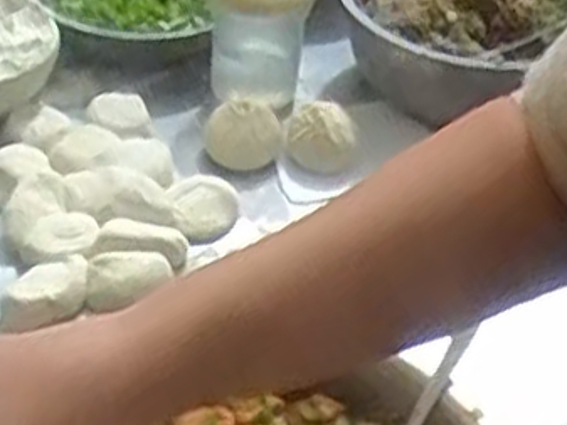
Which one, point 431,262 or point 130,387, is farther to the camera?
point 431,262

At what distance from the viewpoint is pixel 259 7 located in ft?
2.927

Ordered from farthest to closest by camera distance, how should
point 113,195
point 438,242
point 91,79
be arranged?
point 91,79
point 113,195
point 438,242

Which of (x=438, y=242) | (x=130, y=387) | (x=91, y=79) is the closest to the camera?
(x=130, y=387)

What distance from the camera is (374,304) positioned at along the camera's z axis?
18.11 inches

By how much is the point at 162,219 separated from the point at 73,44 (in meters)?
0.190

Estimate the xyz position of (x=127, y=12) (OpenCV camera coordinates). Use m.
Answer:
(-0.137, -0.175, 0.987)

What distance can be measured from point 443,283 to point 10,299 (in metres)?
0.353

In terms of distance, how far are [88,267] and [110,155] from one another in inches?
4.23

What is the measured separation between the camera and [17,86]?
0.857m

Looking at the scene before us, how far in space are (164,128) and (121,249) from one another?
14.8cm

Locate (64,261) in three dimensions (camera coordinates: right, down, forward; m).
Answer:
(-0.147, 0.033, 0.764)

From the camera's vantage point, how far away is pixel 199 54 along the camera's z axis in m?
0.952

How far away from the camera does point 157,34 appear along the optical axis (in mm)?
980

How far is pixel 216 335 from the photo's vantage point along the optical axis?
43.2 cm

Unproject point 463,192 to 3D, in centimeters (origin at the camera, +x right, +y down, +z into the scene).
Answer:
(7.4, -0.8, 46.8)

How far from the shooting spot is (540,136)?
463 mm

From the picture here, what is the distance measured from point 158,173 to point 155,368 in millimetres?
429

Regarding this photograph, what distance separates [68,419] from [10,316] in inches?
13.18

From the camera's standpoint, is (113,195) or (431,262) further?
(113,195)

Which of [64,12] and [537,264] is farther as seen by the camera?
[64,12]

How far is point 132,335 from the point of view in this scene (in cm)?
41.9

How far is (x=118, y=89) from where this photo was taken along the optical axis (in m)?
0.948
